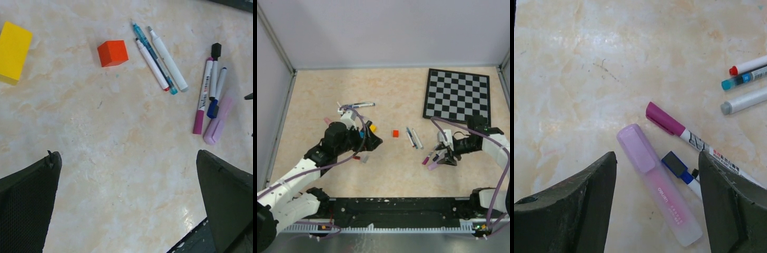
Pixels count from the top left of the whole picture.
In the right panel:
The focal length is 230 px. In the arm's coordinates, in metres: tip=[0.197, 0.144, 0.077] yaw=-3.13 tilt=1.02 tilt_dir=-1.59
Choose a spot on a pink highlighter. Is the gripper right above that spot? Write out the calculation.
Pink highlighter: pixel (666, 190)
Going straight down, the gripper lands at: (655, 160)
Offset right in the picture ≈ 0.011 m
Offset up in the picture ≈ -0.026 m
Picture right, in the arm's axes = (cos(yaw), sin(yaw)) = (cos(-3.13), sin(-3.13)) = (-1.000, -0.012)
Picture up, in the arm's axes = (-sin(yaw), cos(yaw)) = (0.012, -1.000)
Move = offset right × picture right + offset up × picture up = 0.011 × (-1.000, -0.012) + (-0.026) × (0.012, -1.000) = (-0.011, 0.026) m
New position = tip + move = (0.197, 0.144) + (-0.011, 0.026) = (0.186, 0.170) m
Length of the move = √((-0.011)² + 0.026²) = 0.028 m
Lined up (within 0.02 m)? 0.028 ≥ 0.02, so no
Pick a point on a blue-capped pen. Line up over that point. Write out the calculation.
Blue-capped pen: pixel (679, 166)
Going straight down, the gripper lands at: (655, 160)
Offset right in the picture ≈ 0.022 m
Offset up in the picture ≈ -0.005 m
Picture right, in the arm's axes = (cos(yaw), sin(yaw)) = (cos(-3.13), sin(-3.13)) = (-1.000, -0.012)
Picture up, in the arm's axes = (-sin(yaw), cos(yaw)) = (0.012, -1.000)
Move = offset right × picture right + offset up × picture up = 0.022 × (-1.000, -0.012) + (-0.005) × (0.012, -1.000) = (-0.022, 0.005) m
New position = tip + move = (0.197, 0.144) + (-0.022, 0.005) = (0.175, 0.149) m
Length of the move = √((-0.022)² + 0.005²) = 0.023 m
Lined up before the move (within 0.02 m)? 0.023 ≥ 0.02, so no
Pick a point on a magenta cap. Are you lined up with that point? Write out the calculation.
Magenta cap: pixel (665, 118)
Going straight down, the gripper lands at: (655, 160)
Offset right in the picture ≈ 0.010 m
Offset up in the picture ≈ 0.039 m
Picture right, in the arm's axes = (cos(yaw), sin(yaw)) = (cos(-3.13), sin(-3.13)) = (-1.000, -0.012)
Picture up, in the arm's axes = (-sin(yaw), cos(yaw)) = (0.012, -1.000)
Move = offset right × picture right + offset up × picture up = 0.010 × (-1.000, -0.012) + 0.039 × (0.012, -1.000) = (-0.010, -0.039) m
New position = tip + move = (0.197, 0.144) + (-0.010, -0.039) = (0.187, 0.105) m
Length of the move = √((-0.010)² + (-0.039)²) = 0.040 m
Lined up (within 0.02 m)? 0.040 ≥ 0.02, so no
